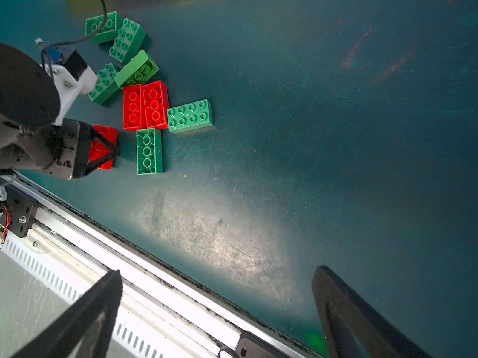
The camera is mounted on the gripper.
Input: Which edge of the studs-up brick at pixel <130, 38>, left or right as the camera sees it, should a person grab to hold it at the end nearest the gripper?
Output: right
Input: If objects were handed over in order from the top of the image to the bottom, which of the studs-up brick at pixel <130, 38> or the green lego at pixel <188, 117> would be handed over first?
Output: the studs-up brick
